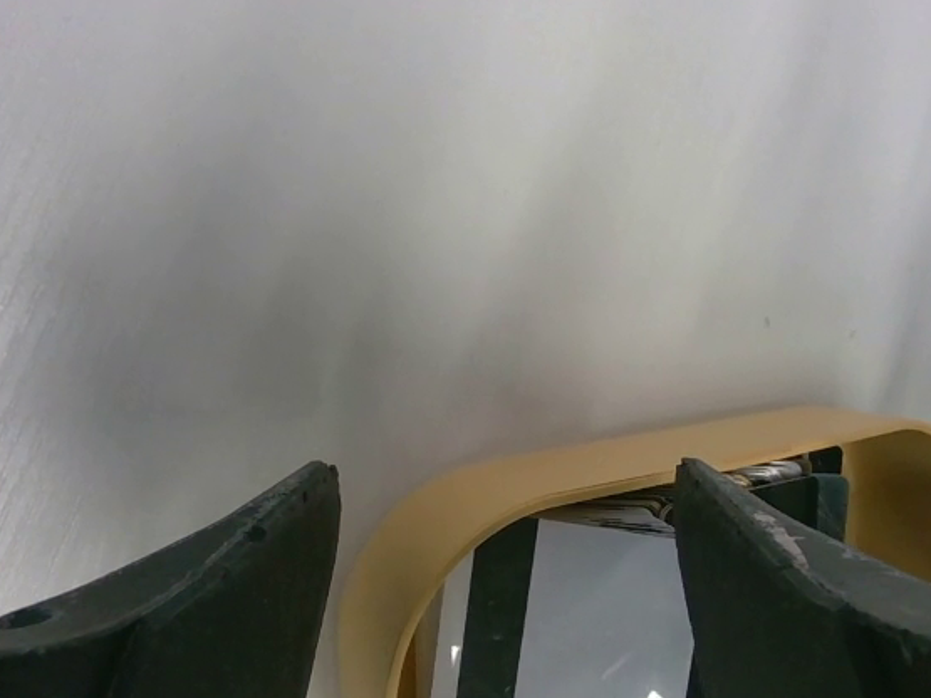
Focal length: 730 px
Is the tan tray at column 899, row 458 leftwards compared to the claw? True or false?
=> False.
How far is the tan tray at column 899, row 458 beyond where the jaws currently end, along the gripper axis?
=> 0.051 m.
